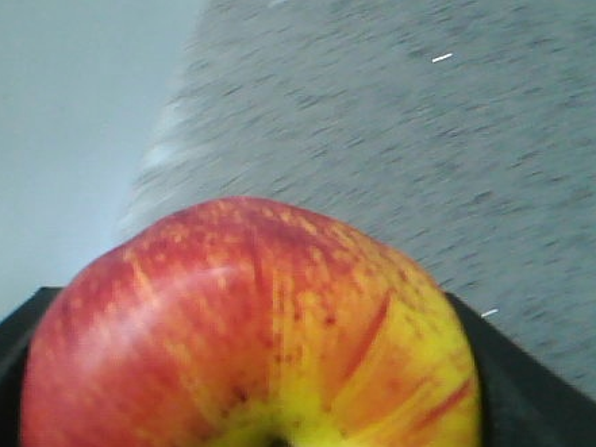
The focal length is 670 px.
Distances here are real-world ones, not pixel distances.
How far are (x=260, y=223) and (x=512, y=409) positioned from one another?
38 millimetres

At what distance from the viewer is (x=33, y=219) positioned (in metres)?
1.204

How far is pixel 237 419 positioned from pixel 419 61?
9.74 inches

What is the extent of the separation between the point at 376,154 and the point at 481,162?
4.4 centimetres

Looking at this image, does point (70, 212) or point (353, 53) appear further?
point (70, 212)

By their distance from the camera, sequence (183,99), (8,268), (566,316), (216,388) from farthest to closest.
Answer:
(8,268) → (183,99) → (566,316) → (216,388)

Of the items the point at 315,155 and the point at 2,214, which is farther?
the point at 2,214

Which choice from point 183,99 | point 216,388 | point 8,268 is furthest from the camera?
point 8,268

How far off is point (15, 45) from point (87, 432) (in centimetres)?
135.5

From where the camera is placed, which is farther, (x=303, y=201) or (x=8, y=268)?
(x=8, y=268)

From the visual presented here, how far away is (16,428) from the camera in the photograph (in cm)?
8.3

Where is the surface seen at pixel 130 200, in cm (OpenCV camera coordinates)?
(-7.5, -1.0, 29.5)

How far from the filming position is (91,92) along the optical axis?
124.2 cm

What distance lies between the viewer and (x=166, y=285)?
0.264 ft

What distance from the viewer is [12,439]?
0.269 feet

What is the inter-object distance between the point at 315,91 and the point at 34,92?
109.5 centimetres

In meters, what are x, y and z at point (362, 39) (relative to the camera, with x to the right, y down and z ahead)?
(0.030, -0.084, 0.304)

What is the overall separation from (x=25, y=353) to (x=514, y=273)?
0.228 metres

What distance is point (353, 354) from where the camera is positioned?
0.083 metres

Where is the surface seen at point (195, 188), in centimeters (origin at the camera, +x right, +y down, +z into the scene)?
(-4.5, -1.6, 29.4)

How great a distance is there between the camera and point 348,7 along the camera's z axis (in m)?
0.308

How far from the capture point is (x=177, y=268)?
0.268ft

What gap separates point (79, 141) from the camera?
1226mm
